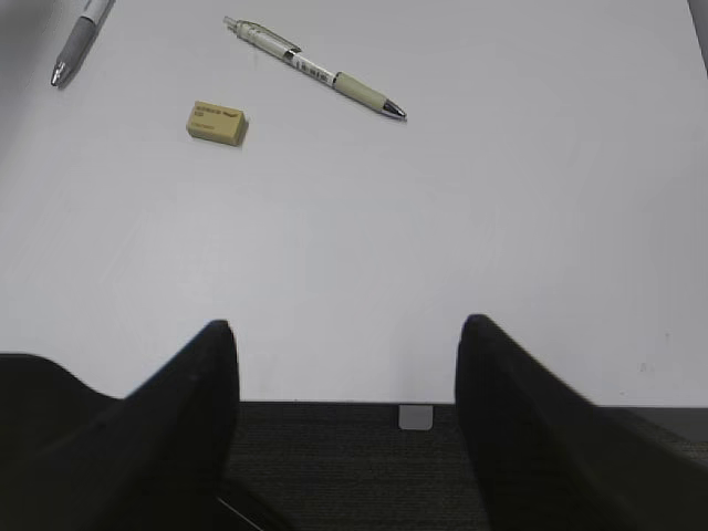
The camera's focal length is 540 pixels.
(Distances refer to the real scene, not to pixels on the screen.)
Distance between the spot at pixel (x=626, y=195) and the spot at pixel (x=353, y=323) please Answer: about 19.8 cm
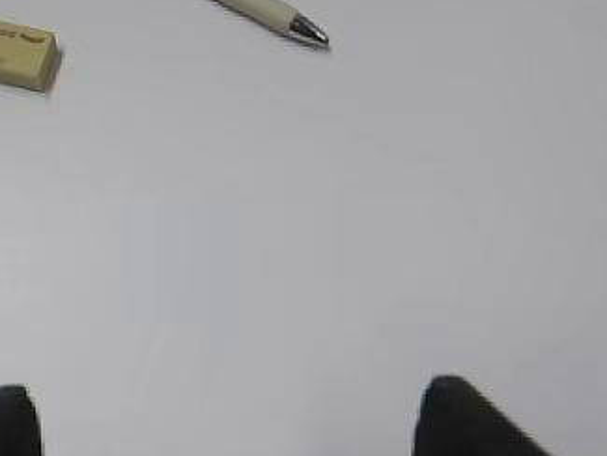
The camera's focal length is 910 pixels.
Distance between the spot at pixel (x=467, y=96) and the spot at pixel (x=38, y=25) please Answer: about 17.3 cm
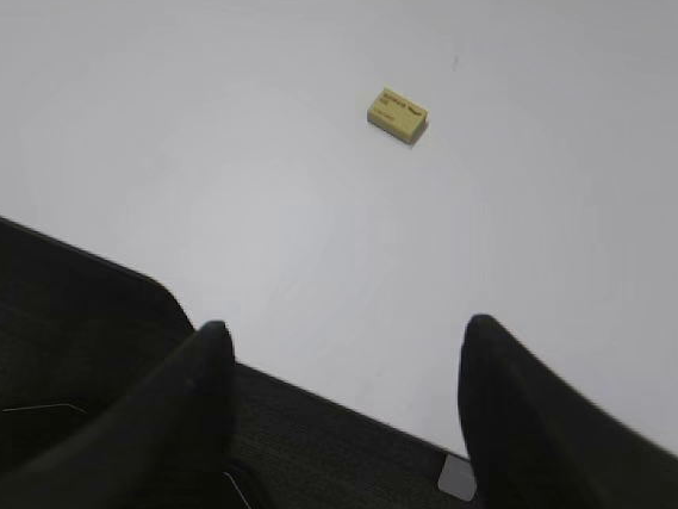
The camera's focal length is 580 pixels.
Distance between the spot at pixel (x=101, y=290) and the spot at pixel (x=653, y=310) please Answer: about 94.4 cm
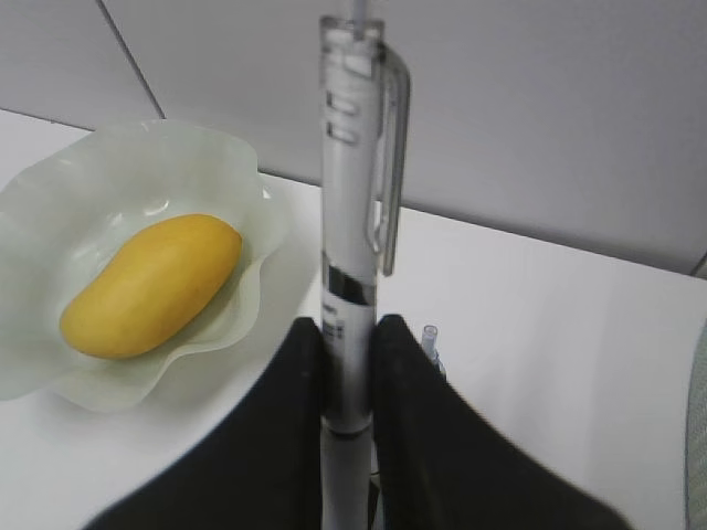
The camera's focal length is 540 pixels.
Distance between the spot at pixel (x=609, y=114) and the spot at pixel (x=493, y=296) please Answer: about 12.9 cm
